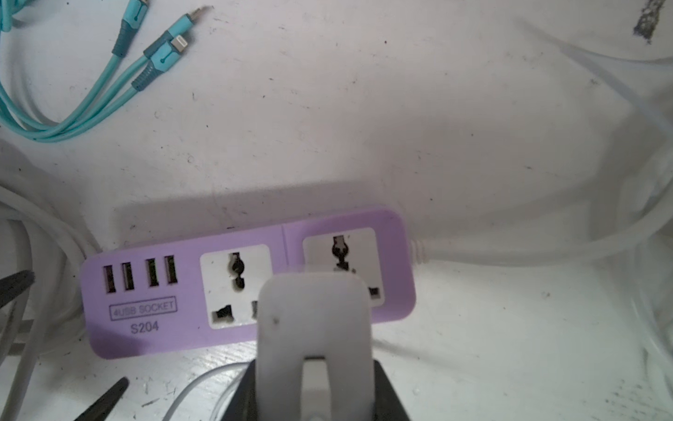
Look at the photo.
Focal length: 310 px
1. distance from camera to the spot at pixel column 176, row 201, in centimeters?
~17.4 cm
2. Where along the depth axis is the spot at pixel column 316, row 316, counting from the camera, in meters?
~0.077 m
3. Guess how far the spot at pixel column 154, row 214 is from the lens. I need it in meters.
~0.174 m
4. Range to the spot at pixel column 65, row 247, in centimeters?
~17.5 cm
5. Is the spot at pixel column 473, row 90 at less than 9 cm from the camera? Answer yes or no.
no
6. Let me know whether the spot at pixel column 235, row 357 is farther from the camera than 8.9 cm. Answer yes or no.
yes
